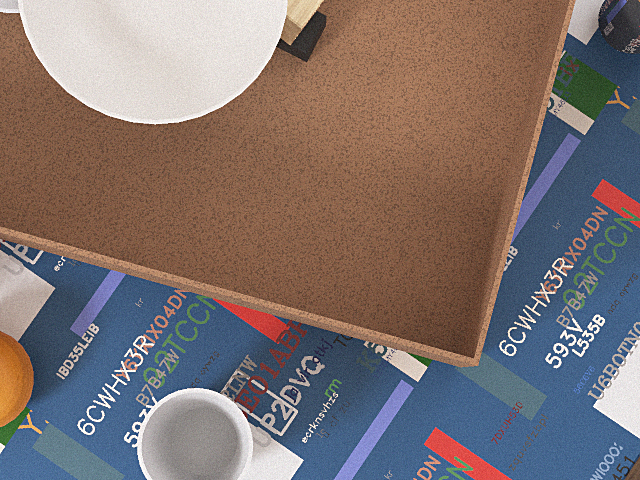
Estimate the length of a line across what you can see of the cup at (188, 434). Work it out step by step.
Actual span ≈ 8.0 cm
Edge pixels: (138, 434), (251, 434)
Apparent span = 251 - 138 = 113 px
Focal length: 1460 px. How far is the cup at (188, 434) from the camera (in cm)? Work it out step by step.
Distance = focal length · actual span / apparent span = 1460 · 8.0 / 113 = 103.4 cm
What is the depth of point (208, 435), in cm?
110.9
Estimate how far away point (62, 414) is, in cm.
111.4
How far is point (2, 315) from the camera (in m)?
1.121
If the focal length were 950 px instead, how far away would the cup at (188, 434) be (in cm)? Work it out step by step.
Distance = focal length · actual span / apparent span = 950 · 8.0 / 113 = 67.3 cm
